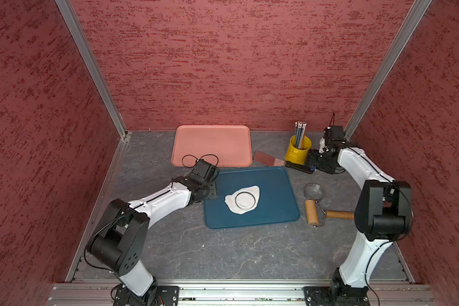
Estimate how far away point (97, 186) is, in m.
1.04
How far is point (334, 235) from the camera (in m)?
0.90
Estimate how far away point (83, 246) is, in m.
0.91
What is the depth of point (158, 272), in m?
0.81
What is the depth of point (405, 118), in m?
0.88
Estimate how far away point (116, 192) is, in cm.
101.8
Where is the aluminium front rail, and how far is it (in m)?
(219, 301), 0.766 m
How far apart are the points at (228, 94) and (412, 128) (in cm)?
72.6
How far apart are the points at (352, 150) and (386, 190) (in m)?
0.15
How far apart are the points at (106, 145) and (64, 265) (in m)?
0.52
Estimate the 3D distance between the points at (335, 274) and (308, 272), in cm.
13.2
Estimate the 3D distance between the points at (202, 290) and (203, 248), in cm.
13.1
